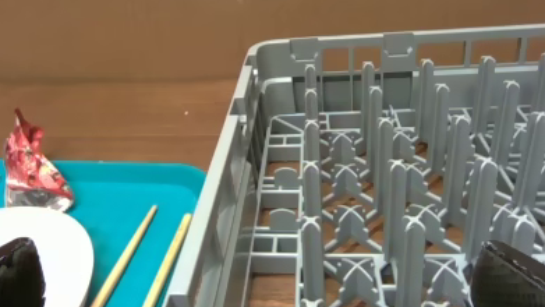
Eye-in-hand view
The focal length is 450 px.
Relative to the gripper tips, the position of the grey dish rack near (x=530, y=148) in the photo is higher.
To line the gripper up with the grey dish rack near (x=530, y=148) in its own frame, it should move 191 mm right and 92 mm down.
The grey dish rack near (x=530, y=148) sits 315 mm from the camera.
